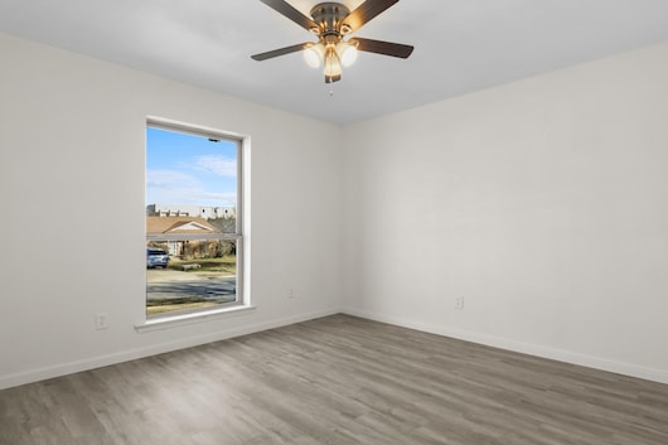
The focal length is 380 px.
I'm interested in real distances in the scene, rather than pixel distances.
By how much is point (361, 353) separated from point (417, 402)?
3.53 feet

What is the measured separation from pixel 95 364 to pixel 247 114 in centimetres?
289

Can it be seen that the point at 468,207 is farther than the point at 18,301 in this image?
Yes

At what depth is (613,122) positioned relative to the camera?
3.22 m

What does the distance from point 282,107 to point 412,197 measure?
1.89m

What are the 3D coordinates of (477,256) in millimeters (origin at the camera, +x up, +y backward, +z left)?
(-364, -4058, -1515)

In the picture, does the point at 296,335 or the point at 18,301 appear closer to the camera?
the point at 18,301

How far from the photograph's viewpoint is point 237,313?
4230mm

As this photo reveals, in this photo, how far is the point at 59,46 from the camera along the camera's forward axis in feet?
10.0

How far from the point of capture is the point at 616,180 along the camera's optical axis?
10.5 feet

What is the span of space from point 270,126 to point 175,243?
1.75 m

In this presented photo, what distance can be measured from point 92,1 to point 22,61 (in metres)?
0.97

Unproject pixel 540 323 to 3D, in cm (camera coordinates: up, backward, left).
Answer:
(-95, -358, -193)

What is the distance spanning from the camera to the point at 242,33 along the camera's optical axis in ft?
9.33

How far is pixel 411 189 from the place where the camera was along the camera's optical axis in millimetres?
4655

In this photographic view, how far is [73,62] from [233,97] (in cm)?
149

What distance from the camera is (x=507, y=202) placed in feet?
12.6

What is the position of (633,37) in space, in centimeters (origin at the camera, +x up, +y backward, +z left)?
(139, -292, -226)

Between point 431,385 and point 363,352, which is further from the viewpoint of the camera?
point 363,352

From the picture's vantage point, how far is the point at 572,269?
3408 millimetres

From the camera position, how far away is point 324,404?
2.57 metres

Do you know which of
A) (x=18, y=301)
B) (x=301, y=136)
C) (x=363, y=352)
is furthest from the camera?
(x=301, y=136)

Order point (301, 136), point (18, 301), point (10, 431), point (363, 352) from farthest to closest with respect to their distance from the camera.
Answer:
point (301, 136)
point (363, 352)
point (18, 301)
point (10, 431)
